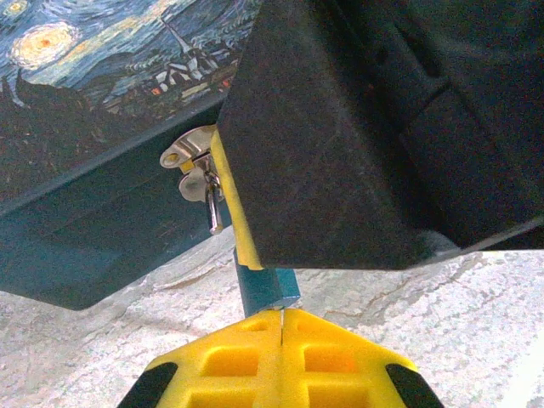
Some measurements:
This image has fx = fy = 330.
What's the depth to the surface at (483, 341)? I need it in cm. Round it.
It's roughly 12 cm from the lens.
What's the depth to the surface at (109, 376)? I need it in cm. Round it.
It's roughly 13 cm from the lens.
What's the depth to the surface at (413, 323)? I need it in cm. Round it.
It's roughly 13 cm from the lens.
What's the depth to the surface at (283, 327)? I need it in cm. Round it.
It's roughly 8 cm from the lens.
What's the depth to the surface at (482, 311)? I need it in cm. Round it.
It's roughly 13 cm from the lens.
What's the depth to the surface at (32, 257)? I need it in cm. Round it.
It's roughly 11 cm from the lens.
